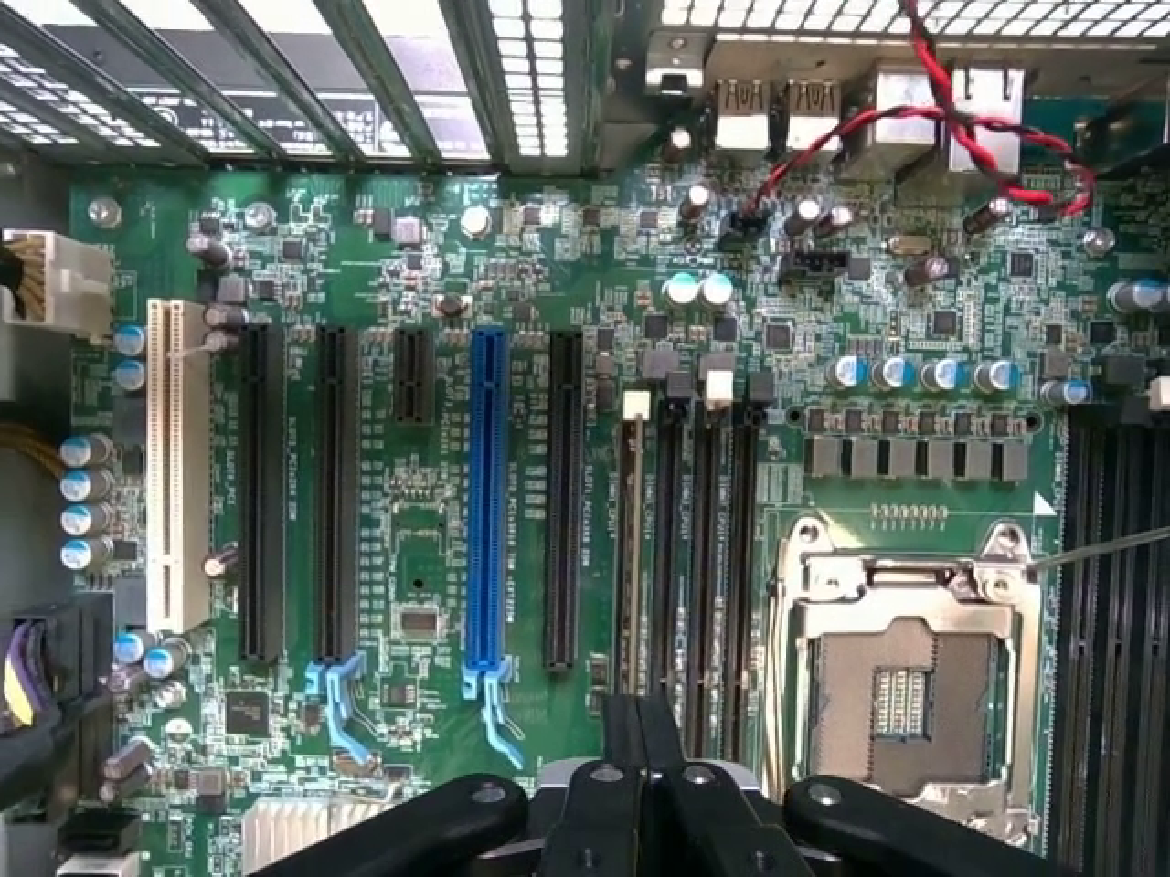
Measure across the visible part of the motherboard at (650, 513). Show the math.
True span ~ 27.3 cm
Opposite edges: (73, 525), (1063, 506)
Span in the image = sqrt((1063 - 73)**2 + (525 - 506)**2) = 990 px
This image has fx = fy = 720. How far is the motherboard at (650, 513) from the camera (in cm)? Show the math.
Distance = focal length * true span / span in the image = 720 * 27.3 / 990 = 19.9 cm
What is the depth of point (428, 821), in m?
0.083
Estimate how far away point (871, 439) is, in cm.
19.7
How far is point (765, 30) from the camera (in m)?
0.161
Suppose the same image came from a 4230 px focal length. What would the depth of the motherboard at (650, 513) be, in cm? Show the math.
Distance = focal length * true span / span in the image = 4230 * 27.3 / 990 = 116.6 cm
